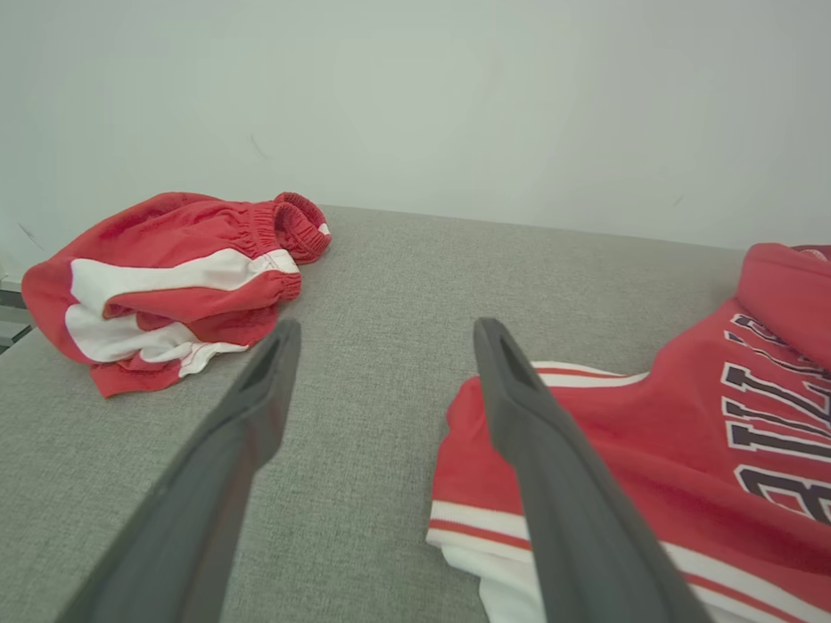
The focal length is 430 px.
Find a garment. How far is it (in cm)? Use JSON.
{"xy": [153, 296], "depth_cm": 22.2}
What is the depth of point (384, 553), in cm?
17.3
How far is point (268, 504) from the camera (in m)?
0.19
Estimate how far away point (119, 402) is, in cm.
23.3
